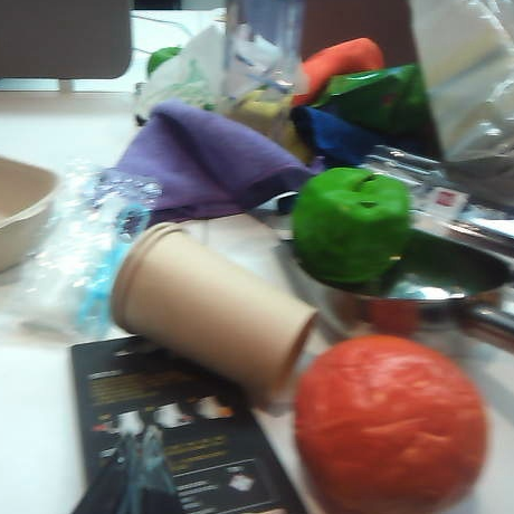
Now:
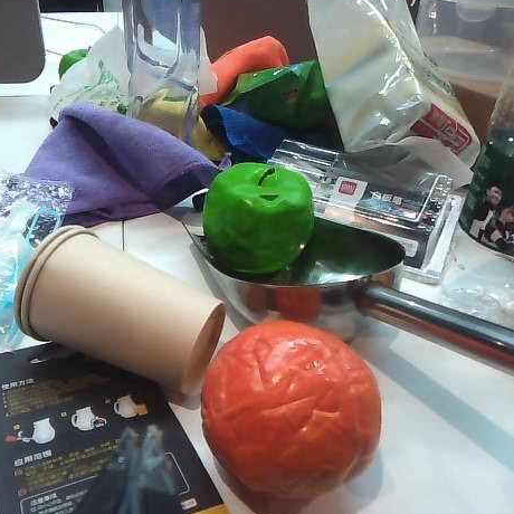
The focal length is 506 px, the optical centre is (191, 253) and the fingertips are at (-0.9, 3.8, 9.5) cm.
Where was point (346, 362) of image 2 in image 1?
[457, 385]
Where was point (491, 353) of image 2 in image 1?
out of view
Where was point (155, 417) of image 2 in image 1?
[239, 421]
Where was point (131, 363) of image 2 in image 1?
[218, 364]
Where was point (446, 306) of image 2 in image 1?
out of view
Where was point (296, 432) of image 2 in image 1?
[400, 454]
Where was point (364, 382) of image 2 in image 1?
[475, 408]
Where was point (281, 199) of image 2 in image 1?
[379, 207]
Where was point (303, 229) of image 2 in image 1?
[399, 240]
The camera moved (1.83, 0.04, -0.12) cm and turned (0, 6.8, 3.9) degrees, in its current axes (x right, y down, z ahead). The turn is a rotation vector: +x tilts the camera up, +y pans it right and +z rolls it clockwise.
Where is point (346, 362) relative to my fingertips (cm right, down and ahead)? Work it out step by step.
Same point in image 1: (457, 385)
Lens distortion: small
With the camera's turn undone = (457, 385) rotated by (0, -6.8, -3.9) degrees = (392, 363)
Shift in x = 392 − 346 = 46 px
Pixels from centre = 392 − 191 = 201 px
Depth = (focal length × move right − pixels from centre × move ahead) / shift = (506 × 1.83 − 201 × (-0.12)) / 46 = (925.98 − (-24.12)) / 46 = 950.1 / 46 = 20.7 cm
Right of the camera = (x − centre x) × depth / focal length = (346 − 191) × 20.7 / 506 = 6.3 cm
Down from the camera = (y − centre y) × depth / focal length = (362 − 253) × 20.7 / 506 = 4.5 cm
Offset = (right, down, depth) − fingertips = (6.3, 4.5, 20.7) − (-0.9, 3.8, 9.5) = (7.2, 0.7, 11.2) cm
Between the fingers? no
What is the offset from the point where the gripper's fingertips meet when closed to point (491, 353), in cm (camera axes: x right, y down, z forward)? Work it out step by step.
Same point in image 1: out of view, so can't triangulate
Estimated depth ≈ 21.4 cm
Right of the camera = (x − centre x) × depth / focal length = (491 − 191) × 21.4 / 506 = 12.7 cm
Down from the camera = (y − centre y) × depth / focal length = (353 − 253) × 21.4 / 506 = 4.2 cm
Offset = (right, down, depth) − fingertips = (12.7, 4.2, 21.4) − (-0.9, 3.8, 9.5) = (13.6, 0.4, 11.9) cm
Between the fingers? no
